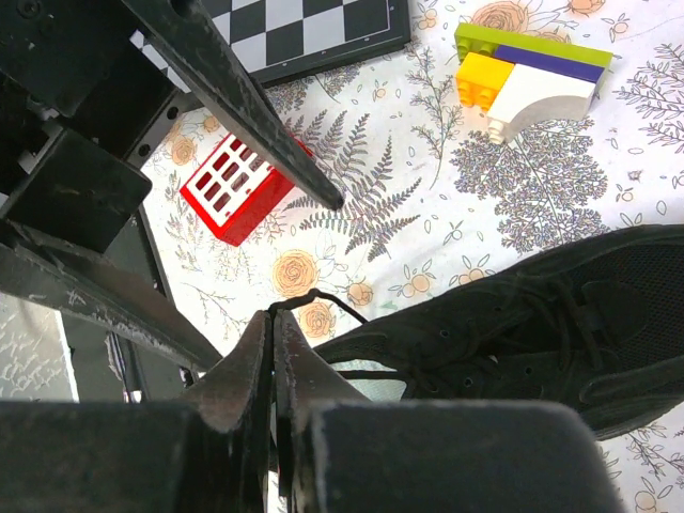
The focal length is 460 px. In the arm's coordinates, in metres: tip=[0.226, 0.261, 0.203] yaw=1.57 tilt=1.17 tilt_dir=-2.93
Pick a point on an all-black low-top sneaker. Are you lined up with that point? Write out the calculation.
All-black low-top sneaker: at (588, 328)
Spot straight below the gripper: (365, 340)
Offset right in the image ≈ 0.101 m
Offset up in the image ≈ 0.002 m
Image right, in the arm's axes = (cos(yaw), sin(yaw)) = (cos(1.57), sin(1.57)) = (0.001, 1.000)
Image up, in the arm's axes = (-sin(yaw), cos(yaw)) = (-1.000, 0.001)
Move = offset right × image right + offset up × image up = 0.101 × (0.001, 1.000) + 0.002 × (-1.000, 0.001) = (-0.002, 0.101) m
Goal = tip + move = (0.226, 0.261) + (-0.002, 0.101) = (0.224, 0.362) m
Distance to move = √((-0.002)² + 0.101²) = 0.101 m
Lined up (within 0.02 m)? 0.101 ≥ 0.02, so no
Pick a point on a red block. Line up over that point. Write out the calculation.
Red block: at (236, 187)
Spot straight below the gripper: (365, 340)
Offset right in the image ≈ -0.116 m
Offset up in the image ≈ 0.129 m
Image right, in the arm's axes = (cos(yaw), sin(yaw)) = (cos(1.57), sin(1.57)) = (0.001, 1.000)
Image up, in the arm's axes = (-sin(yaw), cos(yaw)) = (-1.000, 0.001)
Move = offset right × image right + offset up × image up = -0.116 × (0.001, 1.000) + 0.129 × (-1.000, 0.001) = (-0.129, -0.116) m
Goal = tip + move = (0.226, 0.261) + (-0.129, -0.116) = (0.097, 0.145) m
Distance to move = √((-0.129)² + (-0.116)²) = 0.173 m
Lined up to begin with (within 0.02 m)? 0.173 ≥ 0.02, so no
